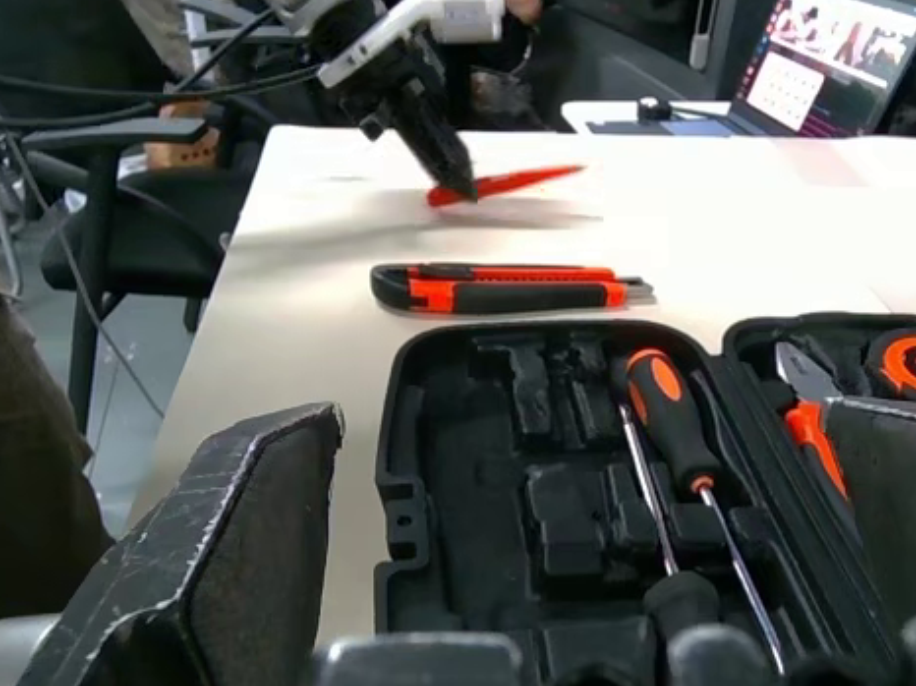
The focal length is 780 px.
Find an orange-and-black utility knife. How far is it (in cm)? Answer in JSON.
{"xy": [425, 289], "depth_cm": 40.2}
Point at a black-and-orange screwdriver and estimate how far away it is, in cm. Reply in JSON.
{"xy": [665, 407], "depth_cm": 31.3}
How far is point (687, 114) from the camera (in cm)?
109.0
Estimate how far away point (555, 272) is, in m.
0.430
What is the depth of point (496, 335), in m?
0.350
